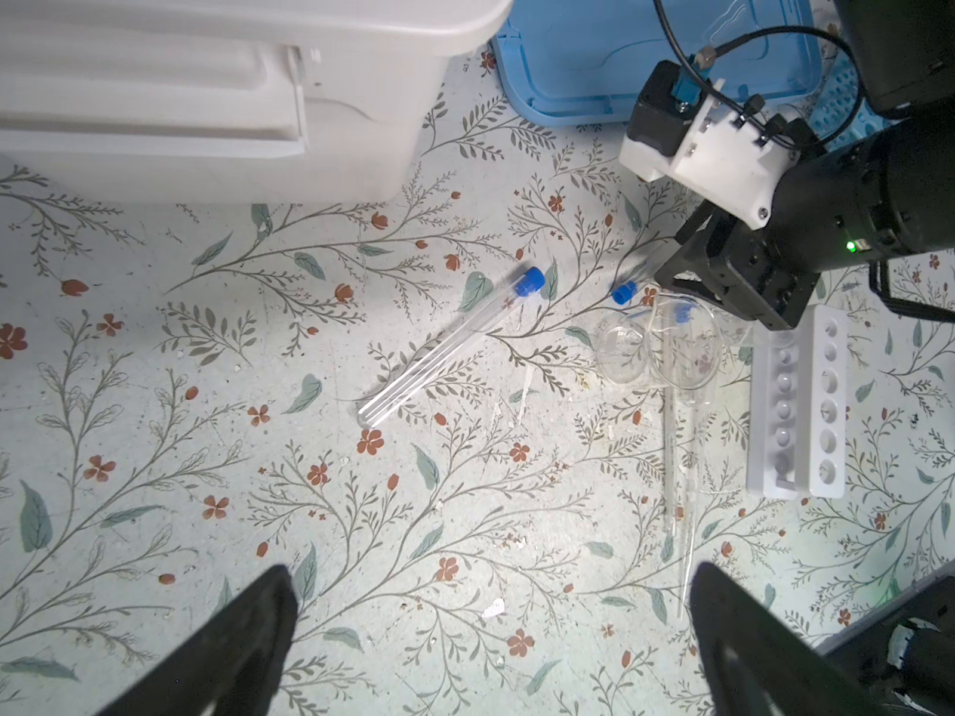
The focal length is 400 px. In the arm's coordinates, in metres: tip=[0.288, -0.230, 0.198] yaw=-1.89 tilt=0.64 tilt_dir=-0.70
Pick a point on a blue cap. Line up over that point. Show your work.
Blue cap: pixel (532, 281)
Spot straight below the gripper: (412, 475)
Gap right in the picture ≈ 0.081 m
Gap up in the picture ≈ 0.127 m
Picture right, in the arm's axes = (cos(yaw), sin(yaw)) = (cos(-1.89), sin(-1.89)) = (-0.314, -0.949)
Picture up, in the arm's axes = (-sin(yaw), cos(yaw)) = (0.949, -0.314)
Move = gap right * picture right + gap up * picture up = 0.081 * (-0.314, -0.949) + 0.127 * (0.949, -0.314) = (0.095, -0.117) m
Target = tip + move = (0.288, -0.230) + (0.095, -0.117) = (0.383, -0.347) m
Length of the move = sqrt(0.095^2 + (-0.117)^2) = 0.151 m
Lined up before moving (within 0.02 m)? 0.151 >= 0.02, so no
